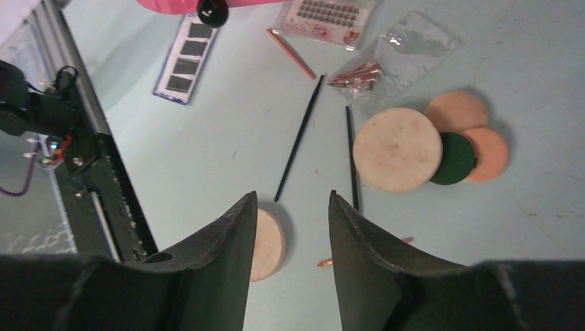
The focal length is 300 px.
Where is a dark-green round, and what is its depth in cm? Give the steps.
Pixel: (455, 158)
Edges: (450, 184), (461, 135)
Apparent span = √((461 - 450)² + (184 - 135)²) = 50 px
Actual span ≈ 4.8 cm
Depth = focal length × actual span / apparent span = 300 × 4.8 / 50 = 28.8 cm
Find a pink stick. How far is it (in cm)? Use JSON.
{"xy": [291, 53], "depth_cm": 38.5}
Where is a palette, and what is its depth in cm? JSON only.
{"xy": [186, 58], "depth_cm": 44.8}
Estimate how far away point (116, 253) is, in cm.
43.9
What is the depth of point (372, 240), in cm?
8.7
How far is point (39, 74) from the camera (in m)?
0.570
